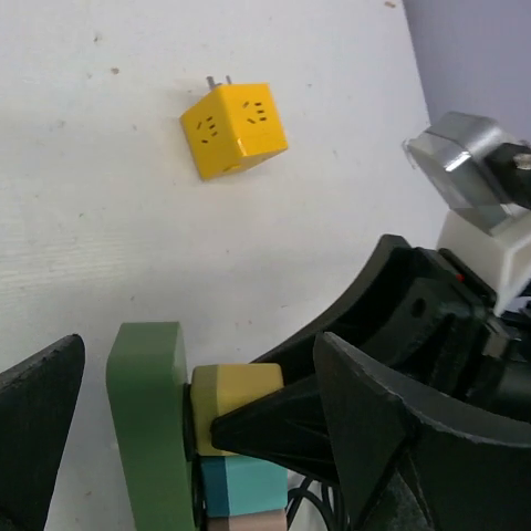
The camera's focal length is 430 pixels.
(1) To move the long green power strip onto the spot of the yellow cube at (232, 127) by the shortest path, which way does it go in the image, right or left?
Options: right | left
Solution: right
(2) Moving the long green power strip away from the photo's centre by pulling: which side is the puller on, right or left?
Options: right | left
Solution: left
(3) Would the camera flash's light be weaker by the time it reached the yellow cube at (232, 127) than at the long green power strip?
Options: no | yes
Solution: yes
